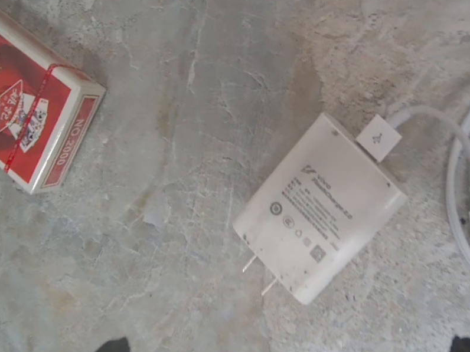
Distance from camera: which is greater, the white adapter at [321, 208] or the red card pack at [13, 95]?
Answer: It would be the red card pack.
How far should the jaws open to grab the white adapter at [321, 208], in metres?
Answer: About 0.059 m across.
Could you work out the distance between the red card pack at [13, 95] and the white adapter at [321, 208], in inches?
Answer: It's about 6.4 in.
